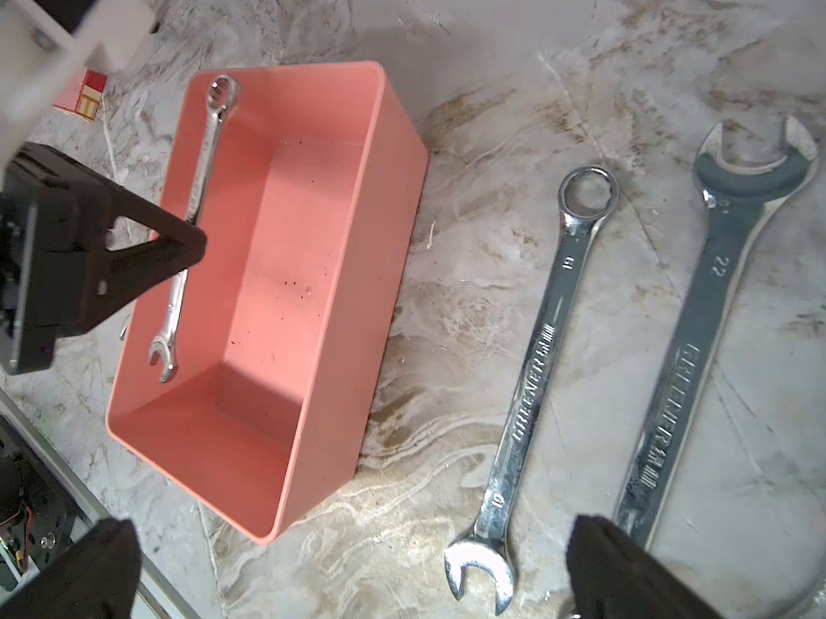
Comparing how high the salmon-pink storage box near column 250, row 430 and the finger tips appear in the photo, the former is higher.
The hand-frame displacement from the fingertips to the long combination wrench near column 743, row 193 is 176 millimeters right, 28 millimeters up and 143 millimeters forward.
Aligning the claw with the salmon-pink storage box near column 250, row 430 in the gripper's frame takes 81 millimeters left and 158 millimeters down.
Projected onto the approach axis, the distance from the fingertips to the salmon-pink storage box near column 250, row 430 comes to 195 millimeters.
